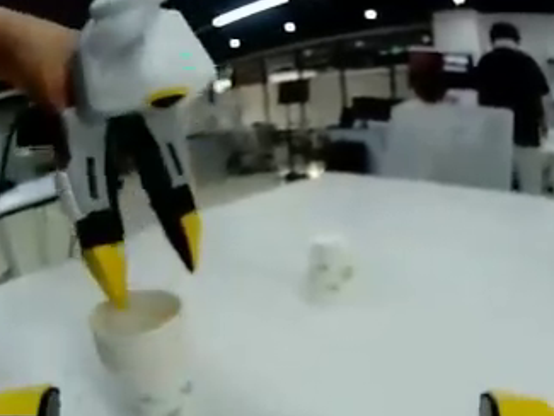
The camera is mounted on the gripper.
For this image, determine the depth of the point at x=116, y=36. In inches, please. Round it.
Around 6 inches.
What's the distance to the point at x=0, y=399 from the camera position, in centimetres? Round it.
About 7 centimetres.
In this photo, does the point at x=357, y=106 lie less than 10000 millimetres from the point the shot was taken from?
Yes.
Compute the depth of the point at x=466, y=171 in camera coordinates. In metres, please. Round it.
Roughly 1.04 metres from the viewpoint.
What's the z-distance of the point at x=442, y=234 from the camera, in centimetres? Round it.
Estimated at 65 centimetres.
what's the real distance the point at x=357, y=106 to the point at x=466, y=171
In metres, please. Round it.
Around 4.31 metres.
